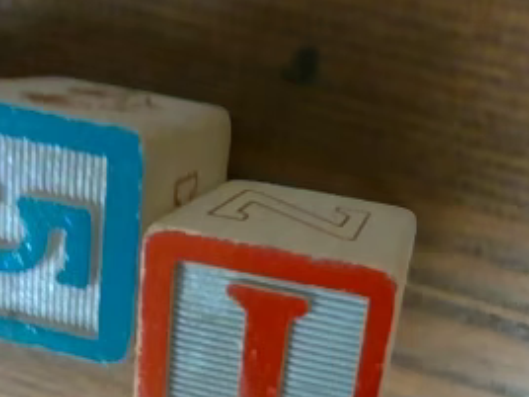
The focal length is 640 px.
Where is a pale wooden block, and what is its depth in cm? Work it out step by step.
Location: (277, 261)
Edges: (141, 303), (389, 354)
Size in the image = sqrt((389 - 141)^2 + (354 - 303)^2) = 253 px
Actual size ≈ 2.9 cm
Distance from the camera = focal length * actual size / size in the image = 640 * 2.9 / 253 = 7.3 cm
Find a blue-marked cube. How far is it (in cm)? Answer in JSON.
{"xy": [58, 158], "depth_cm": 7.2}
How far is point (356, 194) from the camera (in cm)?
9.8
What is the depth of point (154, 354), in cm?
7.5
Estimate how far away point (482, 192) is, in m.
0.09
